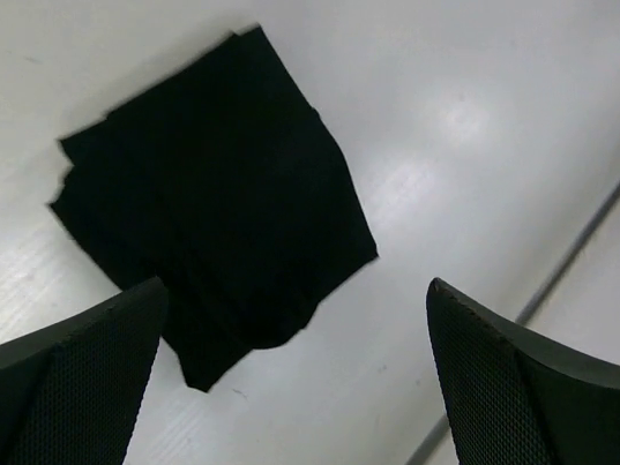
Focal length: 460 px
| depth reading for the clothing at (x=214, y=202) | 29.5 centimeters |
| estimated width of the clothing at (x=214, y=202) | 17.5 centimeters |
